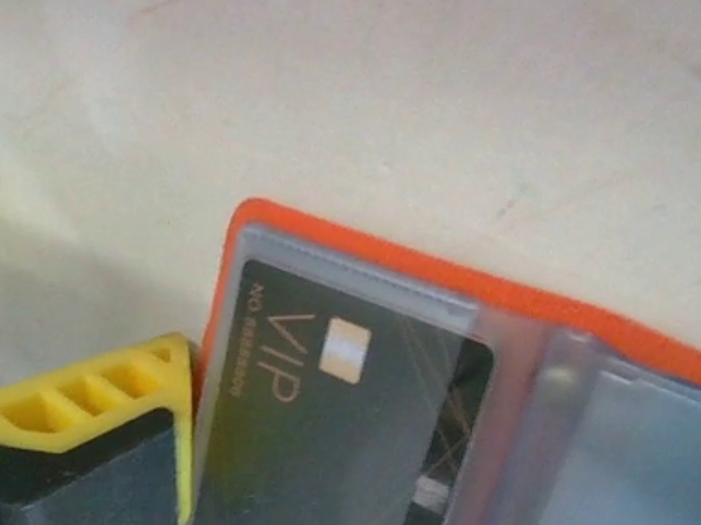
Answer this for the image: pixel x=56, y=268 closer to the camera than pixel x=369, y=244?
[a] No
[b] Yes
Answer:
[a]
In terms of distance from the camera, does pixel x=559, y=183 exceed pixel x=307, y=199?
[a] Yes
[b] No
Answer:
[b]
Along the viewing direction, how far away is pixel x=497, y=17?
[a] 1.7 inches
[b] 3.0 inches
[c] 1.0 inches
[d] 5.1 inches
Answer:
[d]
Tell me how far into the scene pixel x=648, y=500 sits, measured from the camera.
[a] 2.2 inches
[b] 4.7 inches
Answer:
[b]
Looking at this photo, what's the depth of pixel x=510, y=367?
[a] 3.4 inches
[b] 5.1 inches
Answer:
[b]
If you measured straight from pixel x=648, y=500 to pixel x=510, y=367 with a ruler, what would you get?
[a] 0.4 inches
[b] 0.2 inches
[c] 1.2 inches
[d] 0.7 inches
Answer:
[c]
